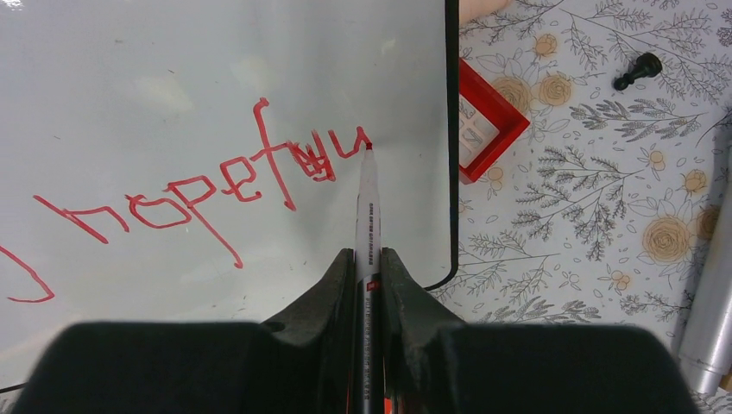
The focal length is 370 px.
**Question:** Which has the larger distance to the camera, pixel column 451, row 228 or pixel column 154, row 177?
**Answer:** Farther: pixel column 451, row 228

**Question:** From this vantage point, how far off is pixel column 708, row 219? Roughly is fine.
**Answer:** Its depth is about 32cm.

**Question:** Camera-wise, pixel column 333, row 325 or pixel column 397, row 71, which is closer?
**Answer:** Pixel column 333, row 325 is the nearer one.

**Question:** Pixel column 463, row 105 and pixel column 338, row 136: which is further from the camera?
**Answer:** Looks like pixel column 463, row 105.

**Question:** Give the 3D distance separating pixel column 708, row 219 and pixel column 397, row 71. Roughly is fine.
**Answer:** Roughly 33cm.

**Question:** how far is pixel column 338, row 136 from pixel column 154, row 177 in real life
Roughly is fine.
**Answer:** About 9cm, straight-line.

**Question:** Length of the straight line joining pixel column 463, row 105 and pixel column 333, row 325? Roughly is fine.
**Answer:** Looks like 28cm.

